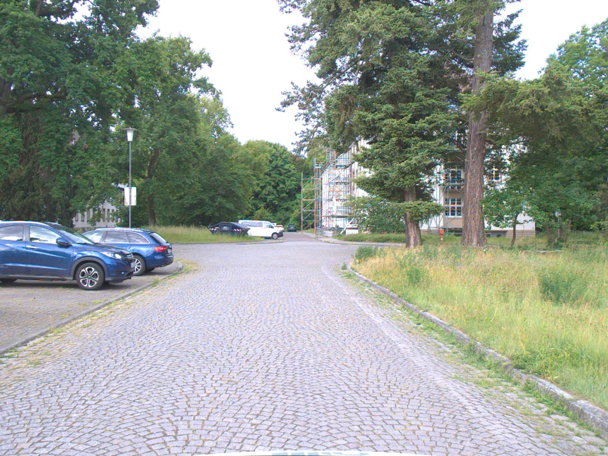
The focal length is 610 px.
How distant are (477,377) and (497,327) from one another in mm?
2025

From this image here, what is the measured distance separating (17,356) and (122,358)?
5.45 feet

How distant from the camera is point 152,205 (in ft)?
233

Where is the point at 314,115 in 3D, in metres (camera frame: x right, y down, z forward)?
(0.58, -5.66, 32.39)

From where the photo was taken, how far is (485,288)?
42.0 feet

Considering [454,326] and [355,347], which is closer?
[355,347]

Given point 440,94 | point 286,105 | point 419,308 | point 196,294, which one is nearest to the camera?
point 419,308

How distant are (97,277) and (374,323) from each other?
763 cm

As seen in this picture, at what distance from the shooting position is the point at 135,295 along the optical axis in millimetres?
14563

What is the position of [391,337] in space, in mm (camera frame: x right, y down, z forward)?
(1279, 1534, 9074)

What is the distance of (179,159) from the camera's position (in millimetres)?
68064

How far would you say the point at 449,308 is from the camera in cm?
1078

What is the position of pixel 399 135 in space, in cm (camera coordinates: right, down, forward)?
(404, -376, 2618)

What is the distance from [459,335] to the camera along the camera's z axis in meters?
8.91

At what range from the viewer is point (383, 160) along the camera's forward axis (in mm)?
27380

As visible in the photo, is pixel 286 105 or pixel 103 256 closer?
pixel 103 256

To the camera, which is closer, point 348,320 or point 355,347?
point 355,347

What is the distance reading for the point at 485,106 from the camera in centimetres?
2364

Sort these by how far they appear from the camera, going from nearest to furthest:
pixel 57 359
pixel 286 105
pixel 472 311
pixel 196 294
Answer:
pixel 57 359
pixel 472 311
pixel 196 294
pixel 286 105

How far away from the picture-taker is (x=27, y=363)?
7076 millimetres

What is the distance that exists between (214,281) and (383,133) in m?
12.7

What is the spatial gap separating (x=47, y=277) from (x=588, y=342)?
1234 cm

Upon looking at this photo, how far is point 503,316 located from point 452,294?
219 centimetres
